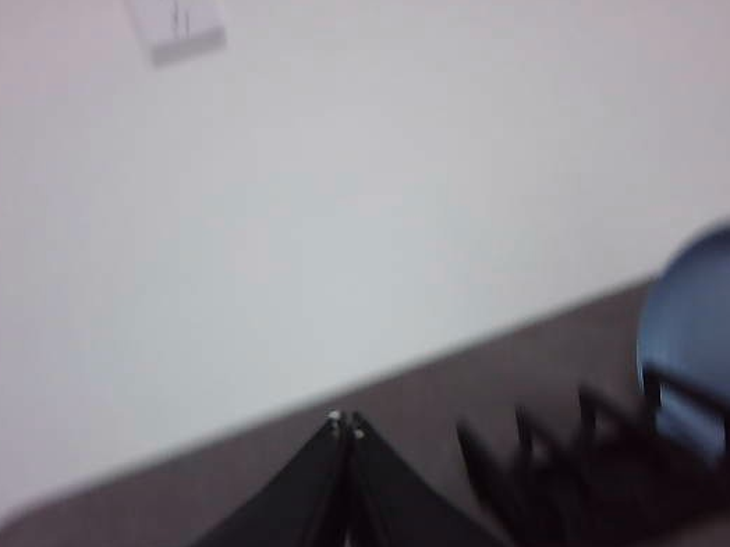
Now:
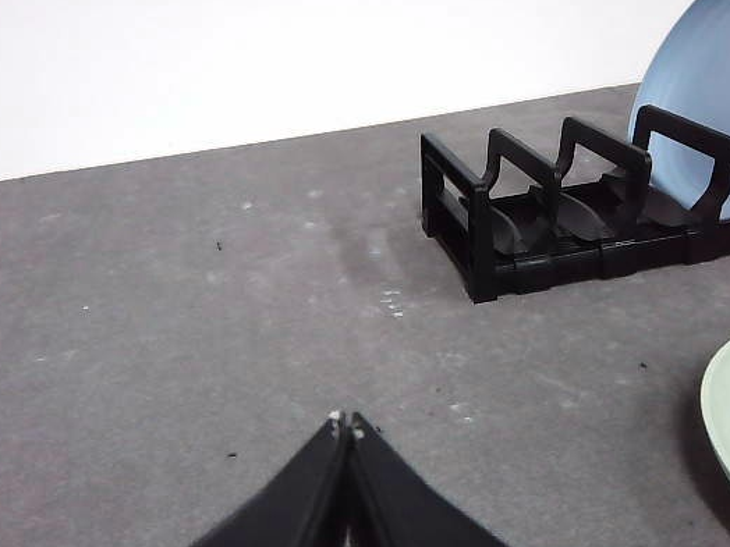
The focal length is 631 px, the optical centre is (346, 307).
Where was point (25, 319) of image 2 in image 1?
out of view
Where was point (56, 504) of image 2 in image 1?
out of view
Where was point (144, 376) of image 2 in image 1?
out of view
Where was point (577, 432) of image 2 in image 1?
out of view
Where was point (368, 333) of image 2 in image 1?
out of view
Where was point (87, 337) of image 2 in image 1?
out of view
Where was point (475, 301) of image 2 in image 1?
out of view
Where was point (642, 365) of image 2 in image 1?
out of view
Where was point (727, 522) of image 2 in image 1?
out of view
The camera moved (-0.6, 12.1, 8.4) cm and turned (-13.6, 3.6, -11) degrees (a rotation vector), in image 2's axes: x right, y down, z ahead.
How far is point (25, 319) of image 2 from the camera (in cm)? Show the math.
Match in image 1: out of view, so can't triangulate
Estimated depth ≈ 44.3 cm
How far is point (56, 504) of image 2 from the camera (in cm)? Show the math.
Match in image 1: out of view, so can't triangulate
Estimated depth ≈ 29.5 cm
